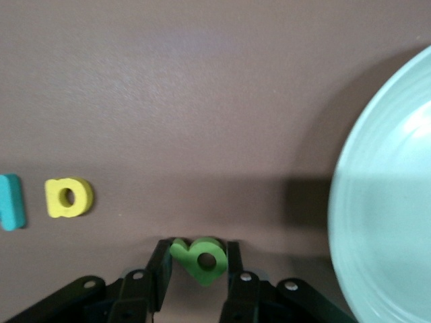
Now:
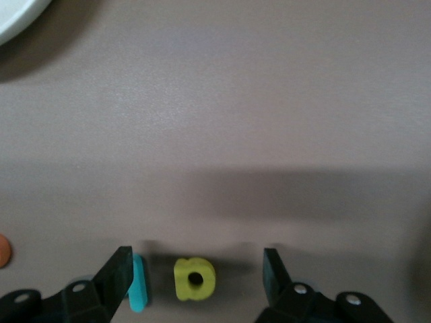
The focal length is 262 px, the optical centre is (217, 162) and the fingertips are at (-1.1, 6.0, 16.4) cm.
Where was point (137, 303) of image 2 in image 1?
[8, 221]
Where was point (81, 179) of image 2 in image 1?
out of view
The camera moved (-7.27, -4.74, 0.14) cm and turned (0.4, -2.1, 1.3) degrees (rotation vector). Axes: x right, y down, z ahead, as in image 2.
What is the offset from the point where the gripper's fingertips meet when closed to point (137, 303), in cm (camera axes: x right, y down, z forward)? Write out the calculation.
Match in image 1: (8, 221)
Lens distortion: small
With the camera's turn undone = (8, 221) rotated by (-0.4, 2.1, -1.3) degrees = (24, 226)
Parallax in x = 24 − 137 = -113 px
Pixels from centre = 24 − 217 = -193 px
Depth = (focal length × move right − pixels from centre × move ahead) ÷ parallax = (262 × (-7.27) − (-193) × 0.14) ÷ (-113) = (-1904.74 − (-27.02)) ÷ (-113) = -1877.72 ÷ (-113) = 16.6 cm
Right of the camera = (x − centre x) × depth ÷ focal length = (137 − 217) × 16.6 ÷ 262 = -5.1 cm
Down from the camera = (y − centre y) × depth ÷ focal length = (303 − 162) × 16.6 ÷ 262 = 8.9 cm
From the fingertips = (right, down, depth) − fingertips = (-5.1, 8.9, 16.6) − (-1.1, 6.0, 16.4) = (-4.0, 2.9, 0.2) cm
Between the fingers? no
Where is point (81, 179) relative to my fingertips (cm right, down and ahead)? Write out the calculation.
Match in image 1: out of view, so can't triangulate
Depth ≈ 16.7 cm
Right of the camera = (x − centre x) × depth ÷ focal length = (81 − 217) × 16.7 ÷ 262 = -8.7 cm
Down from the camera = (y − centre y) × depth ÷ focal length = (179 − 162) × 16.7 ÷ 262 = 1.1 cm
From the fingertips = (right, down, depth) − fingertips = (-8.7, 1.1, 16.7) − (-1.1, 6.0, 16.4) = (-7.6, -4.9, 0.3) cm
Between the fingers? no
